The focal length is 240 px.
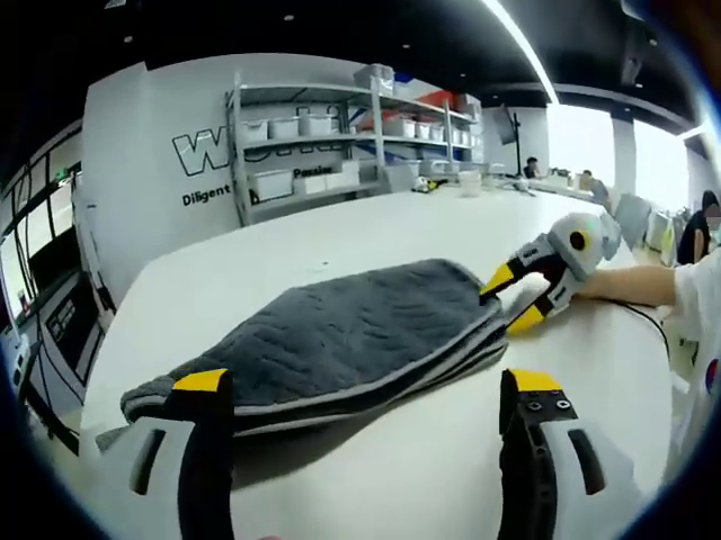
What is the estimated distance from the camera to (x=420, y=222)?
673mm

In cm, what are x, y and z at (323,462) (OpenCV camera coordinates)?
(-2.8, 13.3, 12.2)

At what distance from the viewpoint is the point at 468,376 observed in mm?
182

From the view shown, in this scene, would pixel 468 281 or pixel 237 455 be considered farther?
pixel 468 281

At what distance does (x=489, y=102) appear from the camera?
13.978 ft

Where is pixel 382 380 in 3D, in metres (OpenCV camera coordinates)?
(0.013, 0.081, 0.159)

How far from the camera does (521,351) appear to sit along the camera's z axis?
0.634 feet

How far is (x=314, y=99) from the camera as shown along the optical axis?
2.215m

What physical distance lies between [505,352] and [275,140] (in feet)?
7.231

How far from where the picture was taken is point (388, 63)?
2586mm

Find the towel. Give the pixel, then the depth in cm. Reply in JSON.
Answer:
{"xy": [338, 338], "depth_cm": 18.1}

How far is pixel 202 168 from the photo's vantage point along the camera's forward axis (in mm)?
1844

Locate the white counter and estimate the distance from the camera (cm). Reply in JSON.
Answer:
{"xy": [338, 236], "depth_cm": 59.6}

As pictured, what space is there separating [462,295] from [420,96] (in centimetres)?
454.2

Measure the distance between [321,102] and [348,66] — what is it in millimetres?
798

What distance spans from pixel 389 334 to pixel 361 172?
9.135 ft

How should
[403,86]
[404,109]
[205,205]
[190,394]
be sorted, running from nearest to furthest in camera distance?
[190,394] < [205,205] < [403,86] < [404,109]

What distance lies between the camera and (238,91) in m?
1.329

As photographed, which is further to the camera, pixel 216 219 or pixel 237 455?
pixel 216 219
